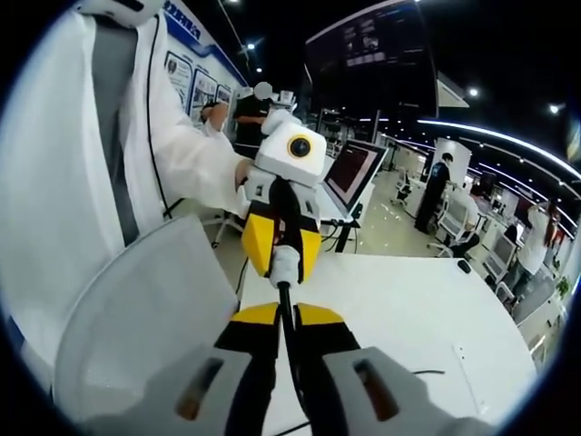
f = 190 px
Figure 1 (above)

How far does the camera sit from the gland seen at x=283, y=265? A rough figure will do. about 128 millimetres
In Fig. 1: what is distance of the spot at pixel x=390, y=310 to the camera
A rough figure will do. about 436 millimetres
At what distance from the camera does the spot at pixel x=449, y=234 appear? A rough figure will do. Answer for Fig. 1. about 2005 millimetres
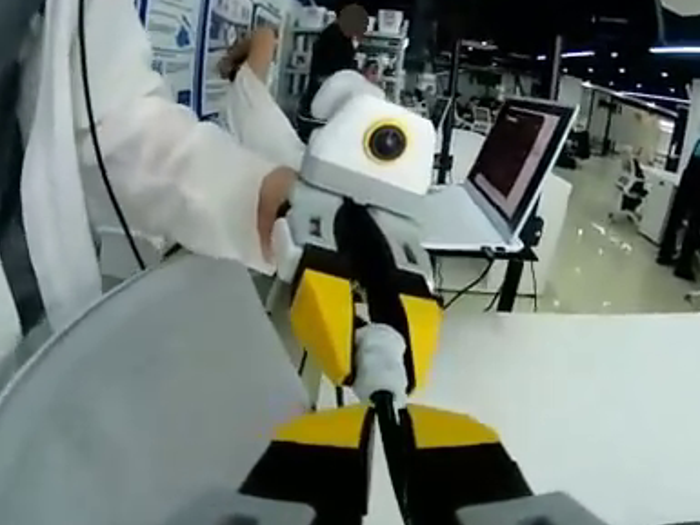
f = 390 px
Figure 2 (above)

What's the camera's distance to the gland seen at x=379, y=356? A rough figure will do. about 139 millimetres
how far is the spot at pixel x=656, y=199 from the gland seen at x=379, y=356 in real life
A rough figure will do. about 4308 millimetres
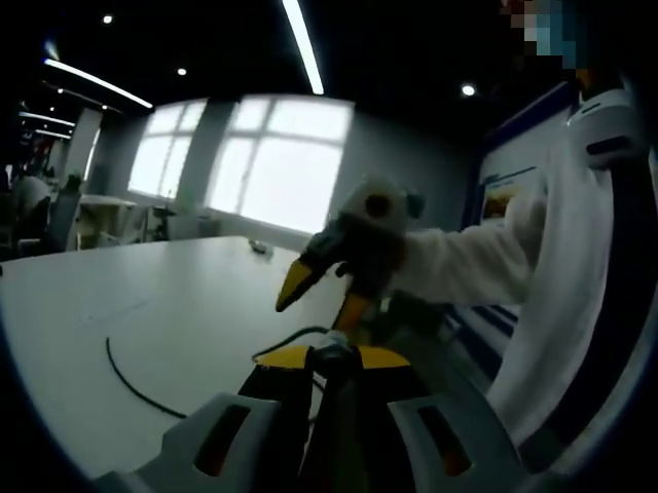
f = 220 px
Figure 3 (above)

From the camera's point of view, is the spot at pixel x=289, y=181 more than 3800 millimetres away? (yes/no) no
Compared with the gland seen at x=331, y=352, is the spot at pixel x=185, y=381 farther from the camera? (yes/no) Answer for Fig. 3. yes
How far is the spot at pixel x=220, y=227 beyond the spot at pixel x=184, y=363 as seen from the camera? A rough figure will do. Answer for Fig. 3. about 2291 millimetres
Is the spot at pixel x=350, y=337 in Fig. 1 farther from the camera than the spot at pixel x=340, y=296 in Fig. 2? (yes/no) no
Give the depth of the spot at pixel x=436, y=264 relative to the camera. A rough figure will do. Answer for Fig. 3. about 300 millimetres
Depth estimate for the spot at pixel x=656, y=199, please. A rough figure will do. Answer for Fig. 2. about 2990 millimetres
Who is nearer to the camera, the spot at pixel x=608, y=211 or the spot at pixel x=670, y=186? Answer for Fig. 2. the spot at pixel x=670, y=186
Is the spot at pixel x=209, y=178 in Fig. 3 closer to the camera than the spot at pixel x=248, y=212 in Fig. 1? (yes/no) no
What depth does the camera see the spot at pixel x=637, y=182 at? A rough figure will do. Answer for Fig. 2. about 3339 millimetres
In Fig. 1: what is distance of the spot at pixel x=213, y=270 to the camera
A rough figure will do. about 337 millimetres
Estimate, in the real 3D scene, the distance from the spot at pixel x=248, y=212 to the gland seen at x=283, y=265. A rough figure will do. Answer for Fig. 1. about 62 millimetres
